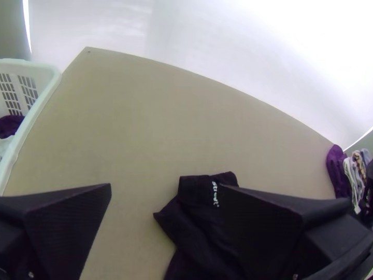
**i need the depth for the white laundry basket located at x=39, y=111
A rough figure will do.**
0.25 meters

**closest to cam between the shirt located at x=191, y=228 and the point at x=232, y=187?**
the point at x=232, y=187

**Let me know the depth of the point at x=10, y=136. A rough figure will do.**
0.33 meters

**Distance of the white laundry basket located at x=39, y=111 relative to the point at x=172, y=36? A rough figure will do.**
0.43 meters

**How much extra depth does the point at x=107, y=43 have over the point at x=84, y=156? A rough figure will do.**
0.24 meters

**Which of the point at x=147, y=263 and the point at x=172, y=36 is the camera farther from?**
the point at x=172, y=36

